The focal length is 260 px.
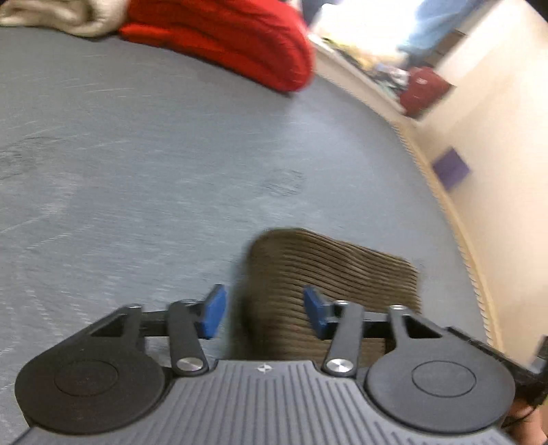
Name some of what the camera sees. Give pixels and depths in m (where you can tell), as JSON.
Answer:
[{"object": "brown corduroy pants", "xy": [328, 259]}, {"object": "grey-blue mattress", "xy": [136, 154], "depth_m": 0.292}, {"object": "red folded garment", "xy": [233, 37], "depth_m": 0.501}]

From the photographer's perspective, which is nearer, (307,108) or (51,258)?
(51,258)

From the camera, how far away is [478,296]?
70.3 cm

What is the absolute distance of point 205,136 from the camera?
1.254 ft

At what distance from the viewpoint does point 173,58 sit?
494 millimetres

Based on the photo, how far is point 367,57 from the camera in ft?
3.674

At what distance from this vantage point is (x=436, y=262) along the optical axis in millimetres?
619

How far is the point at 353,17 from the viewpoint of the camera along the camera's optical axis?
43.38 inches

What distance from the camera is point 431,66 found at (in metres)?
1.186

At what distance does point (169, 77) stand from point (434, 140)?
5.220ft

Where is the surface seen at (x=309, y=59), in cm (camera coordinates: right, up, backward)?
(10.8, 45.9, -57.4)

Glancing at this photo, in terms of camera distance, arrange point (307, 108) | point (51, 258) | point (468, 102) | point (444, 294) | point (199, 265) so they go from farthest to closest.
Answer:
point (468, 102) → point (307, 108) → point (444, 294) → point (199, 265) → point (51, 258)

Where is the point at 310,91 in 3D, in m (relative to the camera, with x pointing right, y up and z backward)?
(0.149, 0.499, -0.829)

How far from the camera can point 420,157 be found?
3.652 feet

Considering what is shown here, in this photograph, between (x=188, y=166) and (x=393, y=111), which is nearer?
(x=188, y=166)

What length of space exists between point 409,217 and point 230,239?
0.587 m

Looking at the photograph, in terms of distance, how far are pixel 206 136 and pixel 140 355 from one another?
1.247 ft

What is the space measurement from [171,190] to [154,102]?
20.2 centimetres
